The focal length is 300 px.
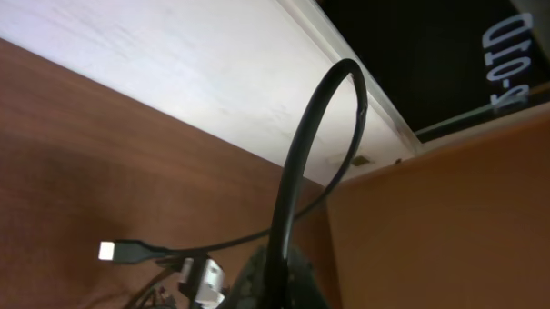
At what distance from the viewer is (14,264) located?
1.268ft

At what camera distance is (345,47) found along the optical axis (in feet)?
1.873

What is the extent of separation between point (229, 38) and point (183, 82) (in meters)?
0.145

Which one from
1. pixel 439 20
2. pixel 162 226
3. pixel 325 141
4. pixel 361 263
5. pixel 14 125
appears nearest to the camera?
pixel 14 125

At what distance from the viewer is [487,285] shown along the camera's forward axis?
0.782 m

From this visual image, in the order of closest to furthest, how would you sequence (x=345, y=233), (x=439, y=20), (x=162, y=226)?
(x=162, y=226) → (x=439, y=20) → (x=345, y=233)

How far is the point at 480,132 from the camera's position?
0.910 metres

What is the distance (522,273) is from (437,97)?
512 millimetres

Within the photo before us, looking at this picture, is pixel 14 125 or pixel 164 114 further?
pixel 164 114

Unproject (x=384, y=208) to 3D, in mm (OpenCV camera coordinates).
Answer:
(384, 190, 1026)

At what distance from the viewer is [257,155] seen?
0.902 metres

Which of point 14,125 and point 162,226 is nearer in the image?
point 14,125

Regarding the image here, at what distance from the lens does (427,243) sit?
2.971ft

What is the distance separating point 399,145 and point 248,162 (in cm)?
47.4

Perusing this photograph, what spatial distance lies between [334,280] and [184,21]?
0.915 metres

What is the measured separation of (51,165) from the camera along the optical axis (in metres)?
0.458

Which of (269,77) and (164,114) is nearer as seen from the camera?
(269,77)

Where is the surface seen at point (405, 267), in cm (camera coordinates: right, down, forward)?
(41.6, 36.2, 92.7)

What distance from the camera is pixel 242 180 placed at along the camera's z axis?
31.71 inches

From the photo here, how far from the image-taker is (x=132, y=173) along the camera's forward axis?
1.836 ft

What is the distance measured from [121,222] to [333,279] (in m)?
0.751

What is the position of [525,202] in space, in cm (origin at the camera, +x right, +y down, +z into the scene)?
(68.4, 13.0, 77.9)

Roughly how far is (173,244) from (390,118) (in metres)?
0.606
